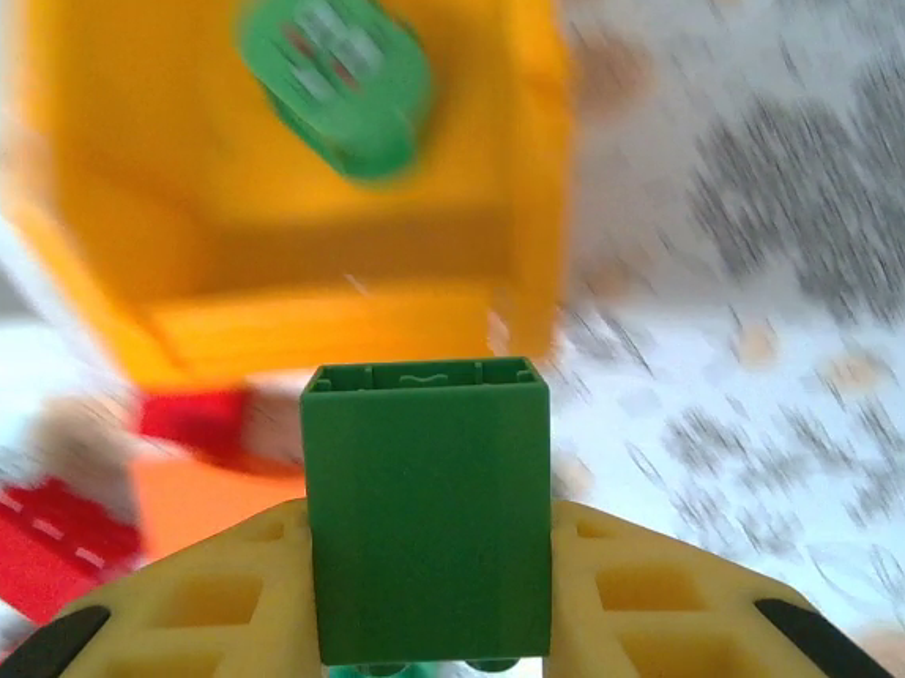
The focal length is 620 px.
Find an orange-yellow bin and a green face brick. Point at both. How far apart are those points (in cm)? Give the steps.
Orange-yellow bin: pixel (219, 259), depth ~ 20.1 cm
Green face brick: pixel (429, 453), depth ~ 7.3 cm
Offset in the image plane ~ 7.4 cm
Depth offset = 20.1 - 7.3 = 12.8 cm
Straight-line distance = sqrt(offset in the image plane**2 + depth offset**2) = sqrt(7.4**2 + 12.8**2) = 14.8 cm
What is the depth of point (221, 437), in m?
0.19
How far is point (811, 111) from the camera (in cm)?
19.0
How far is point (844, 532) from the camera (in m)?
0.18
